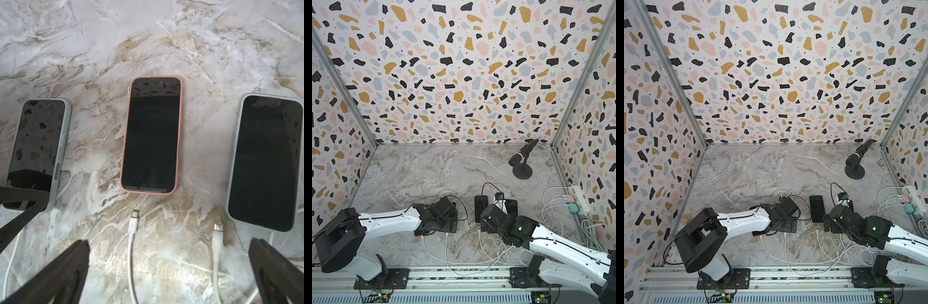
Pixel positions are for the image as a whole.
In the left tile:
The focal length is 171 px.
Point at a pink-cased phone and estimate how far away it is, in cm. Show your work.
Location: (151, 135)
Edge pixels: (147, 194), (156, 76)
Size in pixels = sqrt((156 - 147)^2 + (194 - 76)^2) = 118 px
Real size ≈ 14.9 cm
Depth = focal length * real size / size in pixels = 171 * 14.9 / 118 = 21.6 cm
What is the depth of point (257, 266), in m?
0.092
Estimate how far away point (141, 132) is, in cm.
22.6
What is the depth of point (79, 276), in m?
0.085
